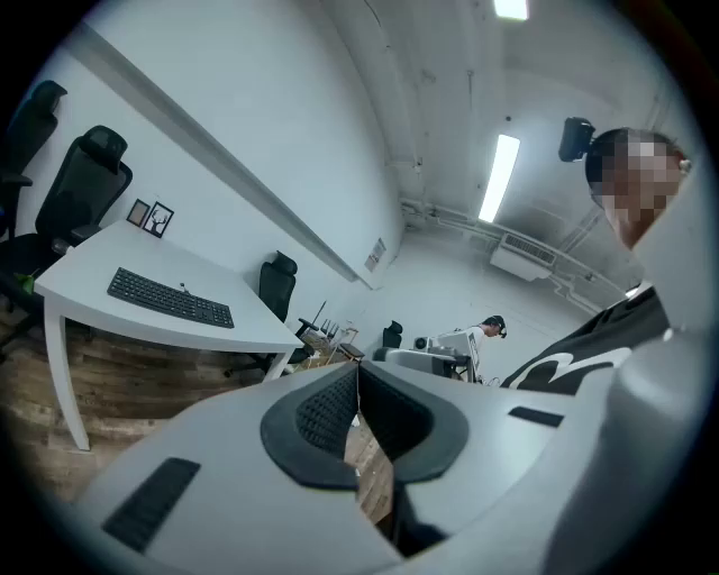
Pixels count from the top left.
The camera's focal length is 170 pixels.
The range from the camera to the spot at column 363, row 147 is 1.59m.
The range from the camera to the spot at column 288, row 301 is 1.63m.
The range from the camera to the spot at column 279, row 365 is 0.75m.
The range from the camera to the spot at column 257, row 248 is 1.34m.
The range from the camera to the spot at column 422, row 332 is 2.69m.
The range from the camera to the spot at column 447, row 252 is 3.04m.
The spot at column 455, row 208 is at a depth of 2.39m.
